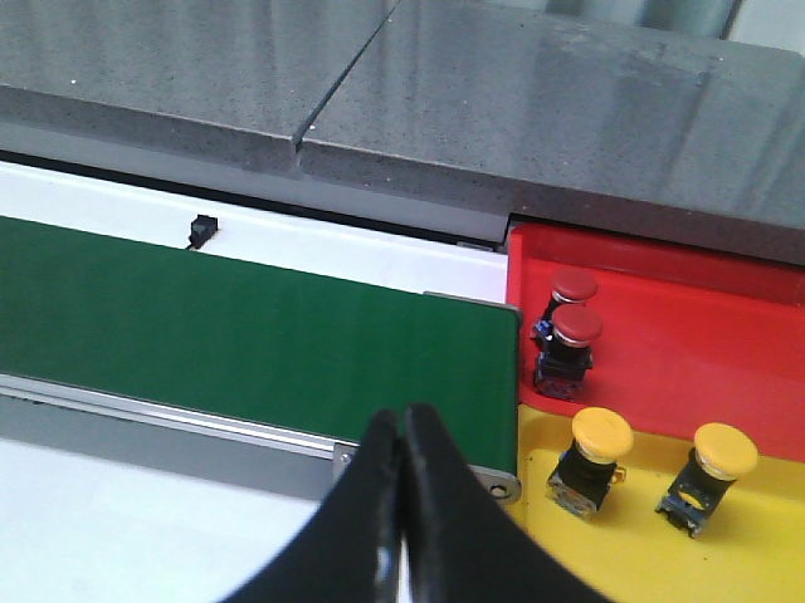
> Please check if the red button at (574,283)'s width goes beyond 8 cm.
No
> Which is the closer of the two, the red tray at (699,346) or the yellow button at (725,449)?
The yellow button
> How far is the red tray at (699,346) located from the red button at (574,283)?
Around 16.2 cm
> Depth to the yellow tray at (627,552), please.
Around 40.5 cm
